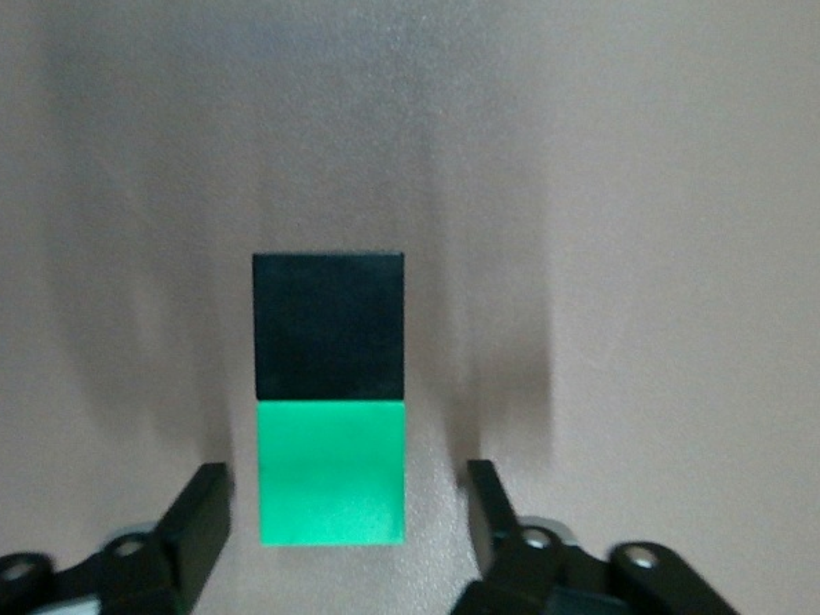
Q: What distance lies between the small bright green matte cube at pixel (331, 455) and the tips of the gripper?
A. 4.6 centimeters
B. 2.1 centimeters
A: A.
